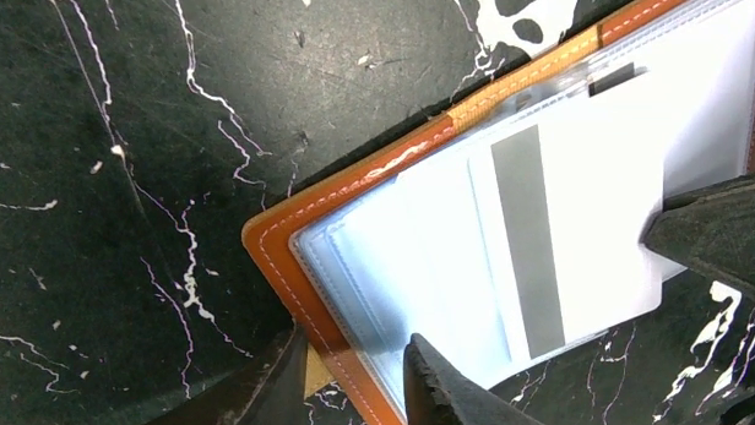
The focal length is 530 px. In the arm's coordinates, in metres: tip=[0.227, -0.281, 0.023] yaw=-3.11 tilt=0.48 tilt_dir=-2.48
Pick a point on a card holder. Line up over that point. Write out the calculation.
Card holder: at (362, 268)
Spot straight below the gripper: (348, 335)
Error right in the image ~ 0.004 m
Error up in the image ~ 0.021 m
Image right, in the arm's axes = (cos(yaw), sin(yaw)) = (cos(-3.11), sin(-3.11)) = (-1.000, -0.032)
Image up, in the arm's axes = (-sin(yaw), cos(yaw)) = (0.032, -1.000)
Move = error right * image right + error up * image up = 0.004 * (-1.000, -0.032) + 0.021 * (0.032, -1.000) = (-0.003, -0.021) m
New position = tip + move = (0.227, -0.281) + (-0.003, -0.021) = (0.224, -0.302) m
Length of the move = sqrt((-0.003)**2 + (-0.021)**2) = 0.021 m
Lined up to begin with (within 0.02 m)? 0.021 >= 0.02, so no
